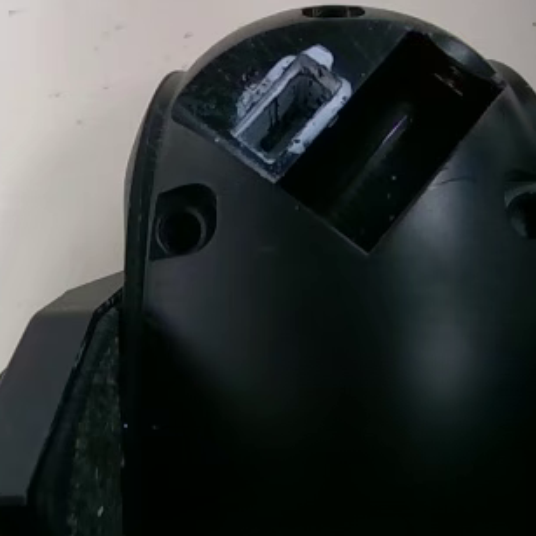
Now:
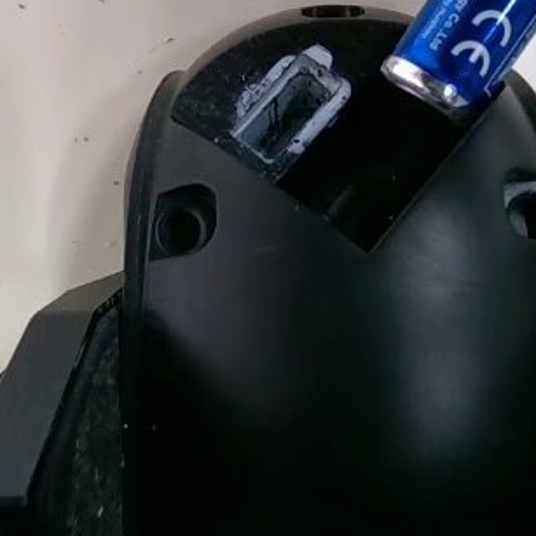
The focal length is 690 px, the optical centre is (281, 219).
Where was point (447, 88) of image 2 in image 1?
moved
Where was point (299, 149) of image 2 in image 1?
moved
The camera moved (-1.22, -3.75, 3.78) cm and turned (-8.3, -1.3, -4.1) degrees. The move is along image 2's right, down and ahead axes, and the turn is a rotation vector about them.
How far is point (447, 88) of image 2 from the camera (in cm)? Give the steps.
Same point in image 1: it moved, so can't triangulate
Depth ≈ 8.3 cm
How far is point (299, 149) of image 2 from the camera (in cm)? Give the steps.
Same point in image 1: it moved, so can't triangulate
Depth ≈ 8.2 cm
